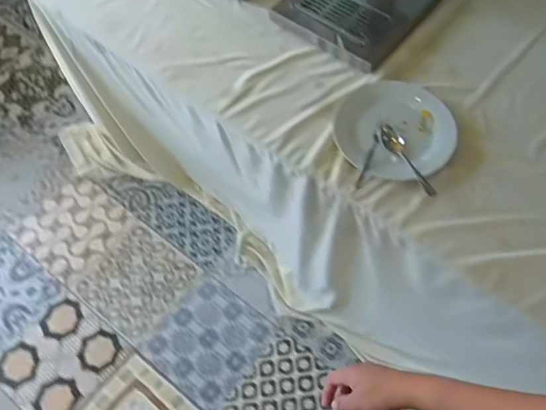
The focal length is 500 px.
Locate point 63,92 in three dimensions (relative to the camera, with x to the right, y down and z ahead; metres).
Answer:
(-0.795, -0.427, 1.971)

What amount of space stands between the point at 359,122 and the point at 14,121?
152.7 cm

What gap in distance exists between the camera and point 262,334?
1.497 m

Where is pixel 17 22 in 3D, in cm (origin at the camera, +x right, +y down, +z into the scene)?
(-108.1, -77.7, 220.9)

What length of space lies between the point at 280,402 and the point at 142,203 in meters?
0.797

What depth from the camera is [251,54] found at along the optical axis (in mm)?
1079

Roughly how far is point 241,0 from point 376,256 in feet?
2.122

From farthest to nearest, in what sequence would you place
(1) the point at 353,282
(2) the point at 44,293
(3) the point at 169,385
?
1. (2) the point at 44,293
2. (3) the point at 169,385
3. (1) the point at 353,282

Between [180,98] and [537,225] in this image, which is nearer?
[537,225]

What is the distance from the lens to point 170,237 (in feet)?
5.462

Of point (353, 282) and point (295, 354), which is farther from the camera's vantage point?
point (295, 354)

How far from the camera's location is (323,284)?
134.5 cm

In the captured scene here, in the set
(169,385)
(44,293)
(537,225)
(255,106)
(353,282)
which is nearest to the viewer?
(537,225)

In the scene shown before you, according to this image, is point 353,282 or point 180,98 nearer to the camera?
point 180,98

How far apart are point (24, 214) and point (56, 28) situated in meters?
0.754

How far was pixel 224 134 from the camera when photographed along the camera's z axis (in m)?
1.029

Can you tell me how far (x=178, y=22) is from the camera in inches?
44.62

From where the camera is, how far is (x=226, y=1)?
3.739ft

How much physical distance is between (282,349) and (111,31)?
957mm

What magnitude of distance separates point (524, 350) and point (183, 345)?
0.960 metres

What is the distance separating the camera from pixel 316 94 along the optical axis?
3.346 ft

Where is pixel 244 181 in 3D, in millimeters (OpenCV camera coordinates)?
(-67, -57, 1226)

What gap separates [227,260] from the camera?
5.297 feet
